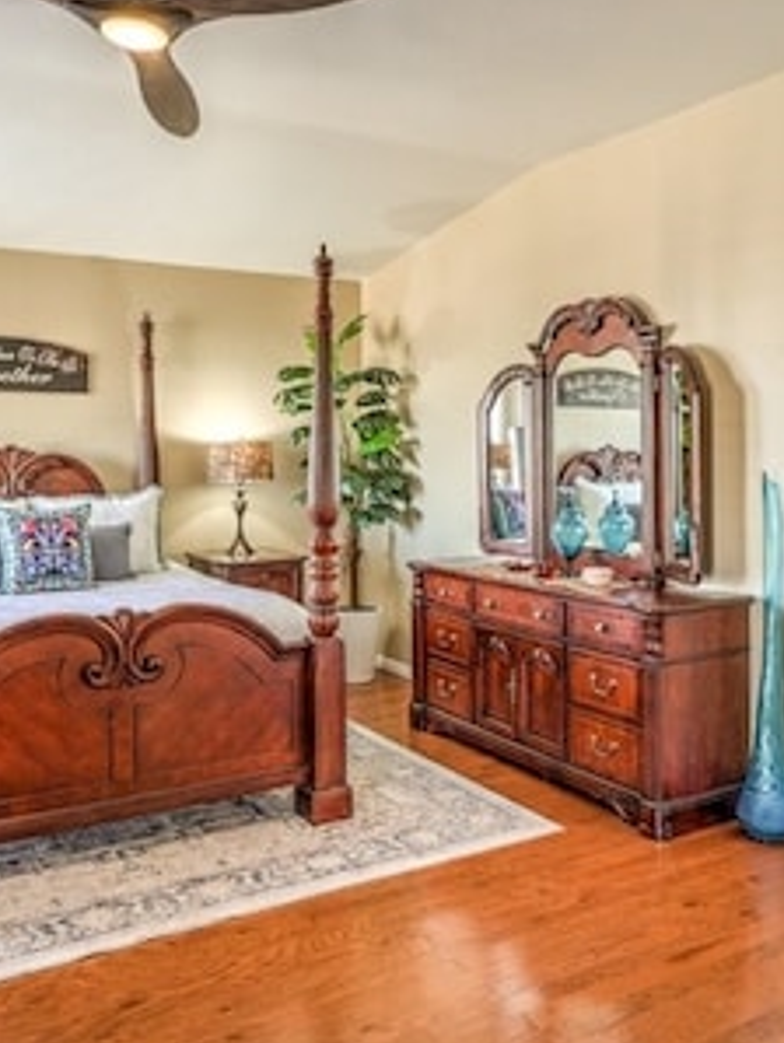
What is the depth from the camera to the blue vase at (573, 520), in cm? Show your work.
Edges: (570, 485), (570, 564)
Physical size across the line of sight ≈ 35.5 cm
Size in pixels = 564 − 485 = 79 px
Focal length ≈ 1050 px
Distance from the camera = focal length × physical size / size in pixels = 1050 × 35.5 / 79 = 471.8 cm
